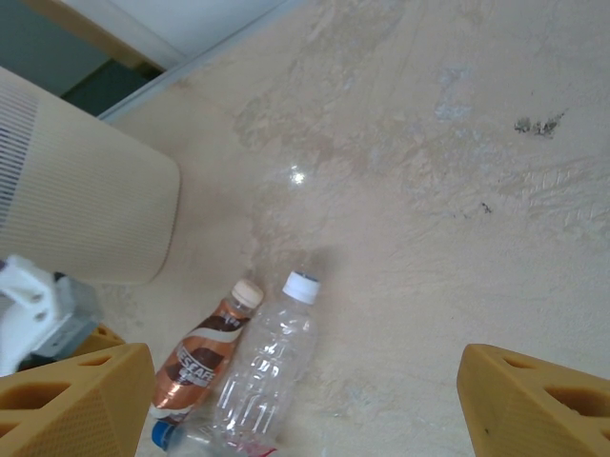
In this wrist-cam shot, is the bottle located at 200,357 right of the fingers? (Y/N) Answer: N
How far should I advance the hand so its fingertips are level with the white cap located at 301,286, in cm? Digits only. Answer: 20.6
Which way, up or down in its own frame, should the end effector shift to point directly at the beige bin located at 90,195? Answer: down
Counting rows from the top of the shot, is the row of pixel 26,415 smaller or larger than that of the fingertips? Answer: larger
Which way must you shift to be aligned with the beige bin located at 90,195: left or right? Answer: left
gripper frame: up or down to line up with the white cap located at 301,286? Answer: down
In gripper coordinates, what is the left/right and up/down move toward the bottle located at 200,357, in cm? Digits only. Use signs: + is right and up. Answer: [-10.7, -21.7]
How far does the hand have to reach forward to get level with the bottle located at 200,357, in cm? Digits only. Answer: 20.9
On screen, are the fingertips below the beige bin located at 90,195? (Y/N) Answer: Y
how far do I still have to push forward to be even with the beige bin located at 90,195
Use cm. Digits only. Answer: 33.3
